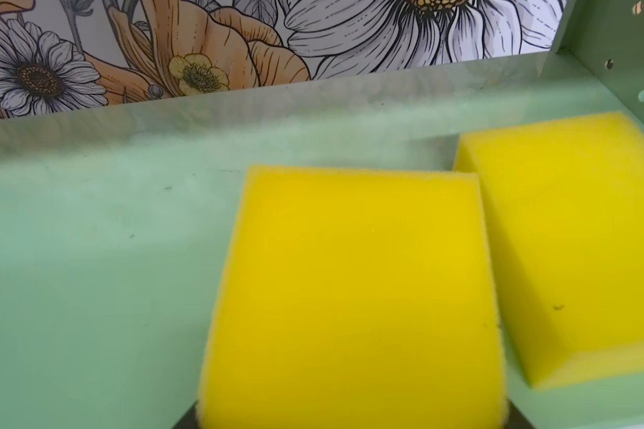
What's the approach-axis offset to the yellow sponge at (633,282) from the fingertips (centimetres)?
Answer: 1.7 centimetres.
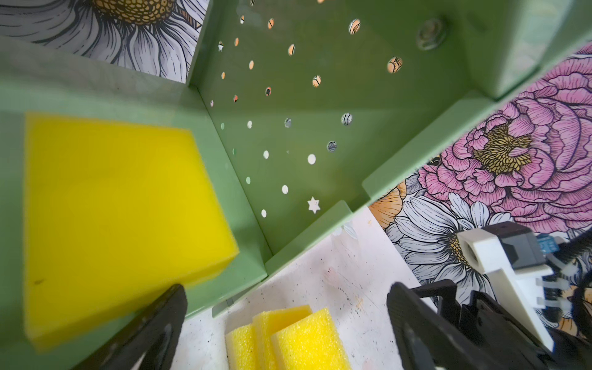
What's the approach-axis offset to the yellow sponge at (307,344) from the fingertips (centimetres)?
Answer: 4.6 centimetres.
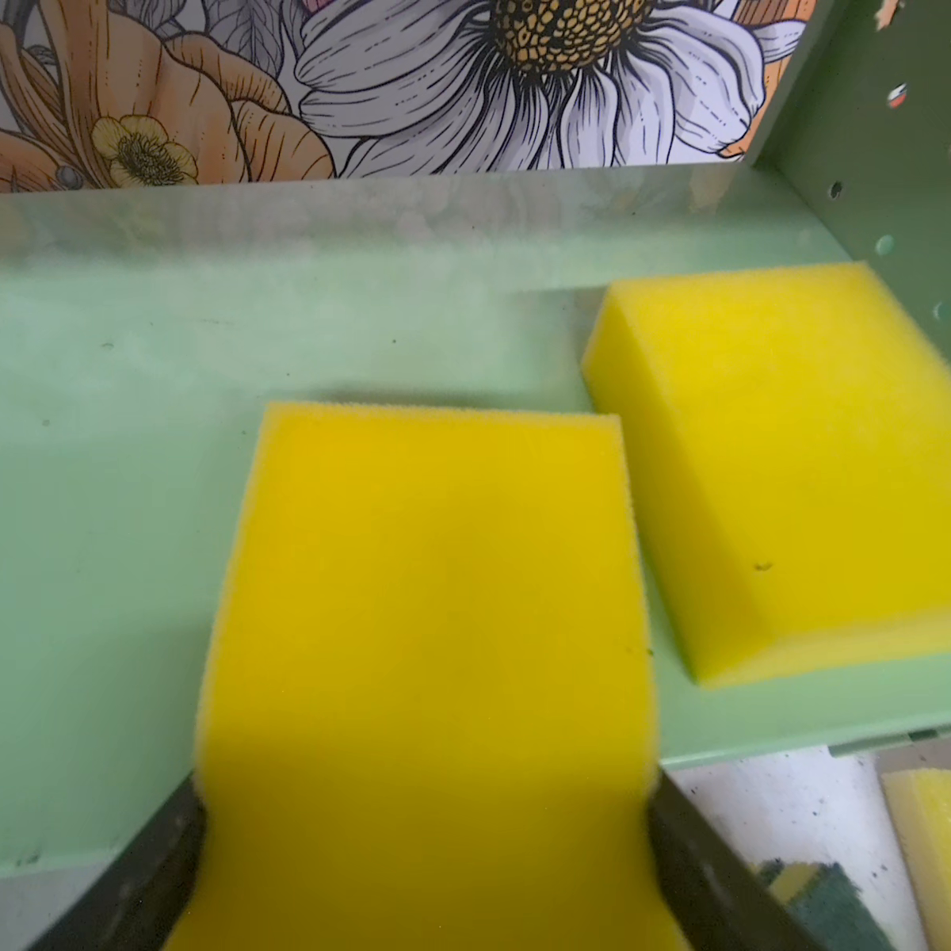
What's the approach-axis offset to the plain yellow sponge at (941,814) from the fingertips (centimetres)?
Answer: 5.5 centimetres.
